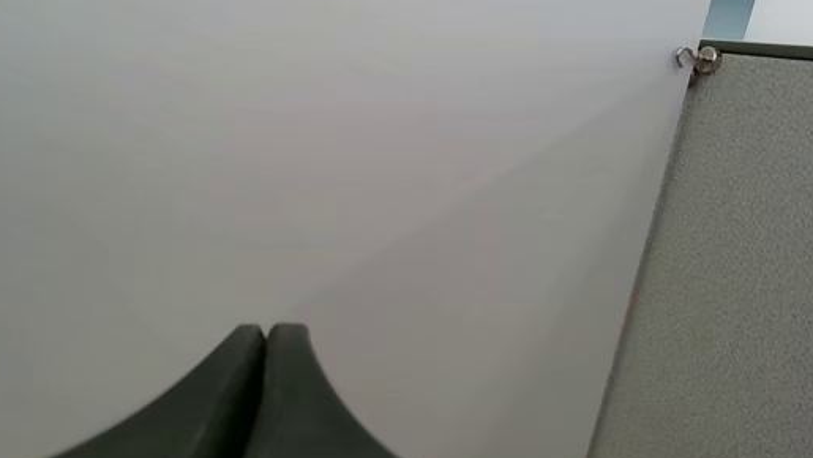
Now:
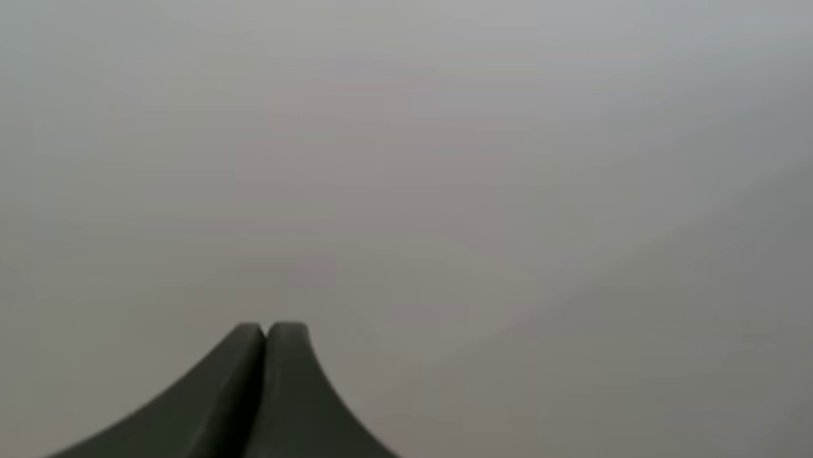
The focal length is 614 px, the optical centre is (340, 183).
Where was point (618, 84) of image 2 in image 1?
[294, 103]
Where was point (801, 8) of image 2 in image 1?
[479, 24]
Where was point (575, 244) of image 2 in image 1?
[255, 280]
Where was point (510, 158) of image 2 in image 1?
[173, 192]
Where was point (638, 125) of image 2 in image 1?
[318, 149]
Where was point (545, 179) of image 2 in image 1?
[216, 213]
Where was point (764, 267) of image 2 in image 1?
[442, 285]
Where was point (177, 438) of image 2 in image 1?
on the gripper
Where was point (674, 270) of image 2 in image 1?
[359, 297]
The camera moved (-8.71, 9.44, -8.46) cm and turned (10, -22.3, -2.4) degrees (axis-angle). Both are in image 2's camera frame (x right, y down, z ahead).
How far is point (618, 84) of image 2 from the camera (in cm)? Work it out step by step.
Same point in image 1: (294, 103)
Lens distortion: small
Corrected for the turn = (294, 103) rotated by (-10, 22.3, 2.4) degrees = (541, 214)
Disparity in y = 214 - 84 = 130 px
Pixels from centre = 214 - 183 = 31 px
Depth = (focal length * move down - pixels from centre * move ahead) / disparity = (614 * 9.44 - 31 * (-8.46)) / 130 = (5796.16 - (-262.26)) / 130 = 6058.42 / 130 = 46.6 cm
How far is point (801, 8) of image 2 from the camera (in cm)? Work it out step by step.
Same point in image 1: (479, 24)
Lens distortion: small
Corrected for the turn = (479, 24) rotated by (-10, 22.3, 2.4) degrees = (767, 129)
Disparity in y = 129 - 8 = 121 px
Pixels from centre = 129 - 183 = -54 px
Depth = (focal length * move down - pixels from centre * move ahead) / disparity = (614 * 9.44 - (-54) * (-8.46)) / 121 = (5796.16 - 456.84) / 121 = 5339.32 / 121 = 44.1 cm
